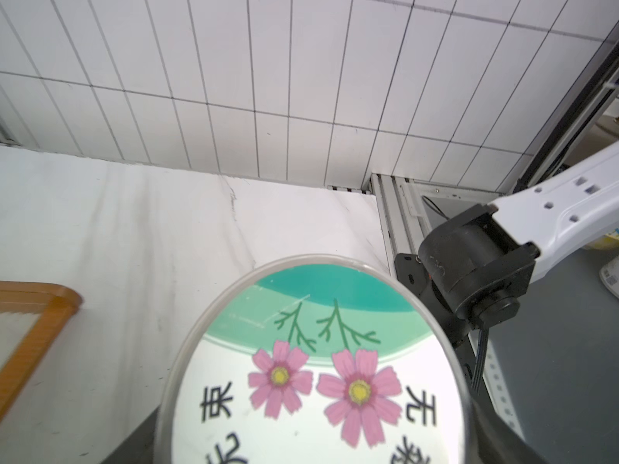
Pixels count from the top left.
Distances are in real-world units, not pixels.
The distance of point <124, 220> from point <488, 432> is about 42 cm.
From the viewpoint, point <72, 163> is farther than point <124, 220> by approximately 7 cm.
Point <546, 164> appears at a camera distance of 47 cm.
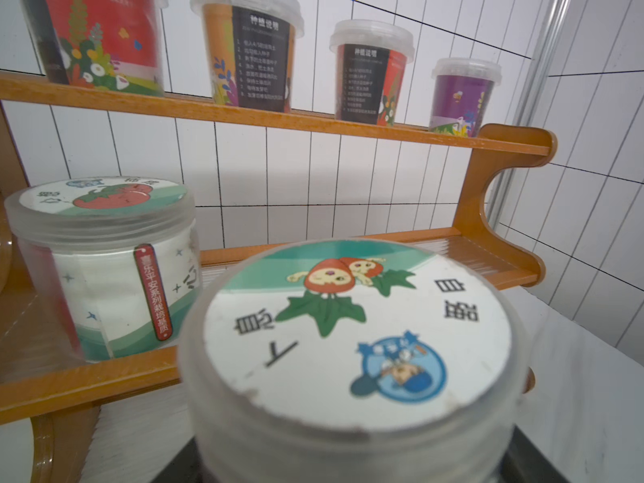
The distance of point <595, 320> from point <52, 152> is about 93 cm.
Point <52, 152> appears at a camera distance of 41 cm.
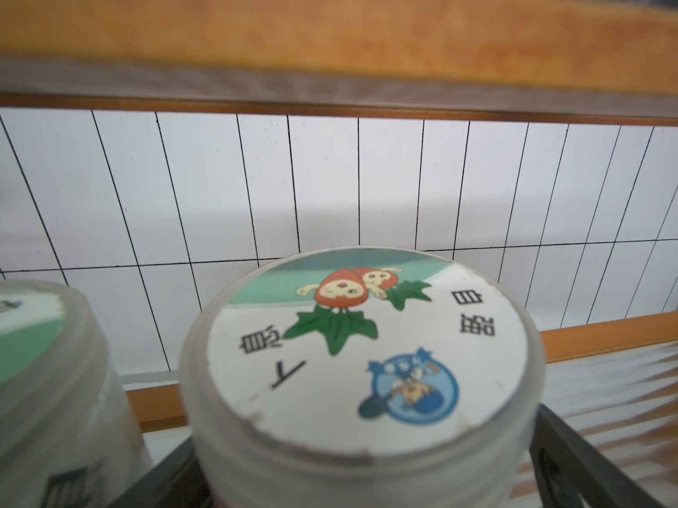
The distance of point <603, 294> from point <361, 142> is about 48 cm.
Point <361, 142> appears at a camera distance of 33 cm.
